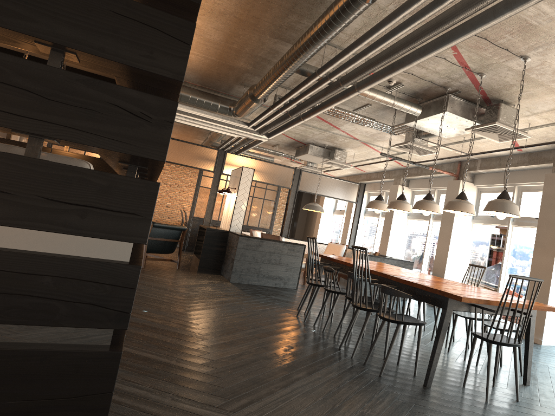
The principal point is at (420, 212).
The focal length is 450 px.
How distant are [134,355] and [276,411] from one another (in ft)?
4.36

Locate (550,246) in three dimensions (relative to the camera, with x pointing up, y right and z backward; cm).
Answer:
(-53, 203, -700)

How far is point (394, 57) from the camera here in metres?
3.90

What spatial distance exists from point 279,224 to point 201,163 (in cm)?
596

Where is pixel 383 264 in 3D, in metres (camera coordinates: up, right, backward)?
(-0.79, -0.56, -6.87)

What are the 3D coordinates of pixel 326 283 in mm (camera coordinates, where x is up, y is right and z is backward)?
(-828, -1100, -5293)

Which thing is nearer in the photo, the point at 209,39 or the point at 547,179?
the point at 209,39

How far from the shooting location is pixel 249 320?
503 cm

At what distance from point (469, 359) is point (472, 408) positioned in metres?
0.59

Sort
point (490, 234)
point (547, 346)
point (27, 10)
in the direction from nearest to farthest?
point (27, 10), point (547, 346), point (490, 234)

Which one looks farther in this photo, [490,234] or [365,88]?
[490,234]

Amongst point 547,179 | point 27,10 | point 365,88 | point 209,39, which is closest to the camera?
point 27,10

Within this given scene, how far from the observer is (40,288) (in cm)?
186

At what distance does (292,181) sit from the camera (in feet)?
40.5

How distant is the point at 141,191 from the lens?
6.68ft

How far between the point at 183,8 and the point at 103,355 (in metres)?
1.67

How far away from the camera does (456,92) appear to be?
18.2 ft

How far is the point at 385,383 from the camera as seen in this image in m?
3.60

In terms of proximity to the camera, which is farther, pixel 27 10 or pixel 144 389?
pixel 144 389

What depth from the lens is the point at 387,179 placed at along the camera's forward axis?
12.6 meters

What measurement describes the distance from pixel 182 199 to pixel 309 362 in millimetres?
13528

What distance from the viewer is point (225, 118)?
7.79 metres

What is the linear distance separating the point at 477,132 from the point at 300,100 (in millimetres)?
2314
